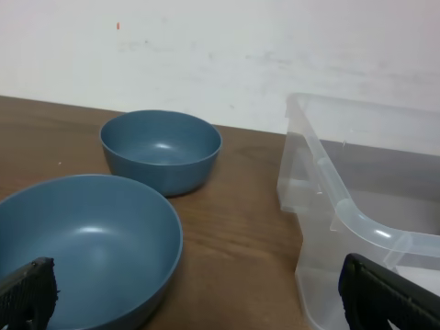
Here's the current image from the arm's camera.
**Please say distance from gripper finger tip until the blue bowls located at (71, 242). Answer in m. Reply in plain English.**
The gap is 0.239 m.

